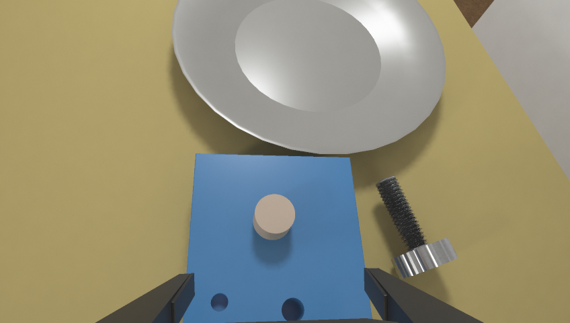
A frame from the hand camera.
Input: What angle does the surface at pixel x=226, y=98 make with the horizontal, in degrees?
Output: 28°
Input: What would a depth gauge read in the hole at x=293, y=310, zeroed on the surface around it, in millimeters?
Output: 13 mm
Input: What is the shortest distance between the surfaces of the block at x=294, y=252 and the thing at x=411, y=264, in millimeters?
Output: 22 mm
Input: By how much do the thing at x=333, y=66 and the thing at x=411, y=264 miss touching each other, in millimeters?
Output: 23 mm
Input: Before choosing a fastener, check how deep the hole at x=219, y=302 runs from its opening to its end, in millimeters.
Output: 6 mm
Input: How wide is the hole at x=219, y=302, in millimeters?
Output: 9 mm
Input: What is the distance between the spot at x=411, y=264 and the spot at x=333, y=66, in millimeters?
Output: 176 mm
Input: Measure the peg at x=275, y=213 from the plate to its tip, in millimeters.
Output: 15 mm
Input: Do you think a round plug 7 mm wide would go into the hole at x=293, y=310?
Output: Yes
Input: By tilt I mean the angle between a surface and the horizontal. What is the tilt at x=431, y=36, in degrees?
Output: 28°
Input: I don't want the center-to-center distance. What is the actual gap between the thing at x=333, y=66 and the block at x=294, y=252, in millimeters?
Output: 7 mm
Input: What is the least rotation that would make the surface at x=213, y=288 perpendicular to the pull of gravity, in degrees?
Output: 0°
